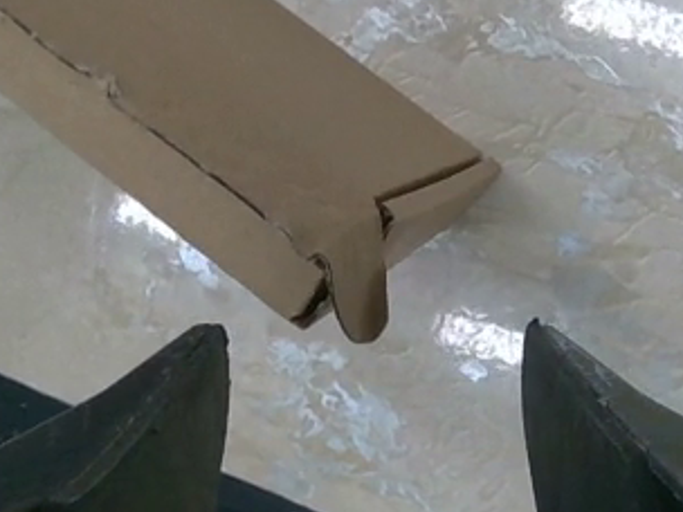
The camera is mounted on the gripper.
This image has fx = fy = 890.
further back: point (176, 144) or point (540, 286): point (540, 286)
straight-line distance point (169, 245) to point (414, 501) (centimeters): 12.9
nearer item, point (169, 245) vs point (569, 432): point (569, 432)
distance point (587, 481) to point (176, 144) (centimeters): 10.3
estimated depth of point (515, 207) (centimeters): 29.4
real distance point (515, 207) to point (569, 432) (centimeters): 18.8
point (414, 501) range from camera (centimeters): 31.6
point (587, 481) camera depth (centimeters): 10.3
